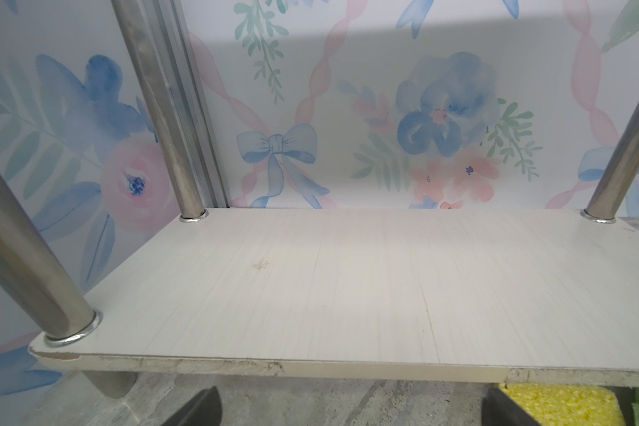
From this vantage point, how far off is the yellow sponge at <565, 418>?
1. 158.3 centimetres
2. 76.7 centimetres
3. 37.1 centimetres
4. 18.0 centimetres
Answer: 4
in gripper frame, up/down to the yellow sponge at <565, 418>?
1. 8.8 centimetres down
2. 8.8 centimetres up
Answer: 1
